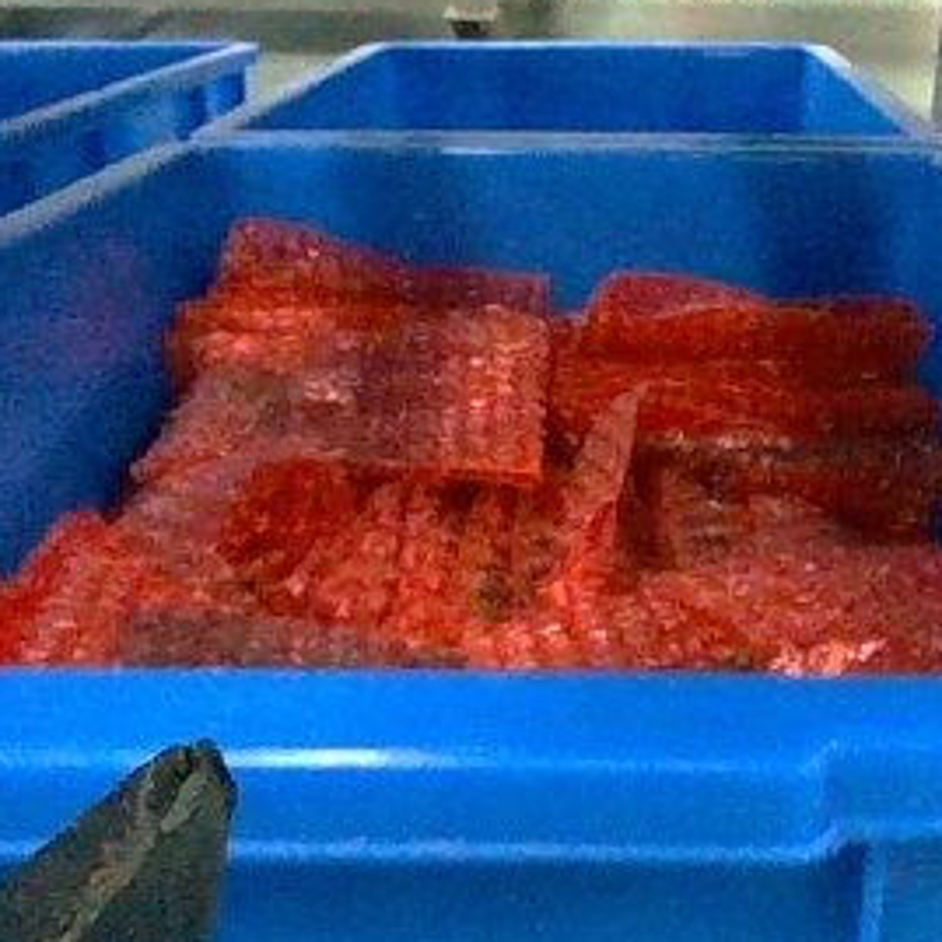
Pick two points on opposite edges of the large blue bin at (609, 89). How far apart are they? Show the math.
Physical size ≈ 34.4 cm
Endpoints: (296, 85), (888, 94)
Size in pixels = √((888 - 296)² + (94 - 85)²) = 592 px
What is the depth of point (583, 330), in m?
0.548
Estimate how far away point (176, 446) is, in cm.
48.0
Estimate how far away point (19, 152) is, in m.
0.665
